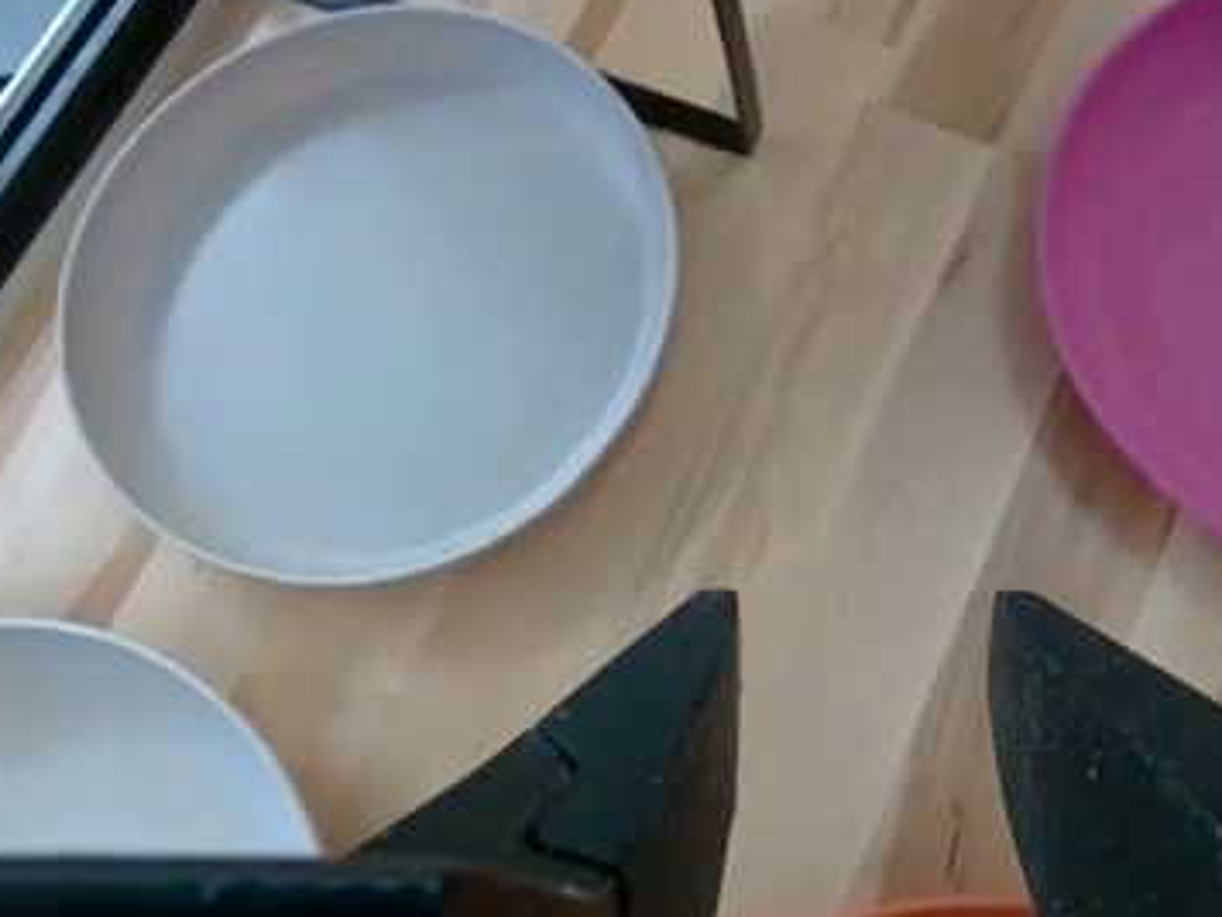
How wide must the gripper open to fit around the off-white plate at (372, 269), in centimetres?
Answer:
18.7 cm
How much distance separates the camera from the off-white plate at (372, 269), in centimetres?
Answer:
35.0 cm
